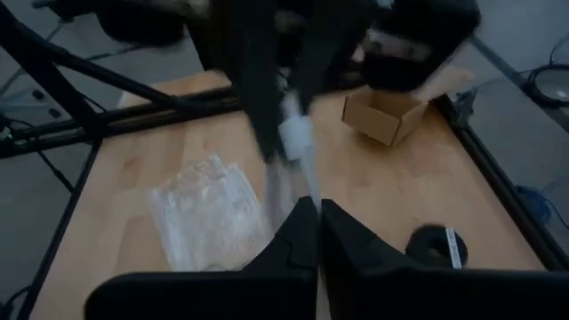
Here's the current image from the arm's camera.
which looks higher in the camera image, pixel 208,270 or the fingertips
the fingertips
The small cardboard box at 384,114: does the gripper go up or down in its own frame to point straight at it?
down
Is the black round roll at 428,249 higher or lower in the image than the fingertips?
lower
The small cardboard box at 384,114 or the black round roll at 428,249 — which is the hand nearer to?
black round roll
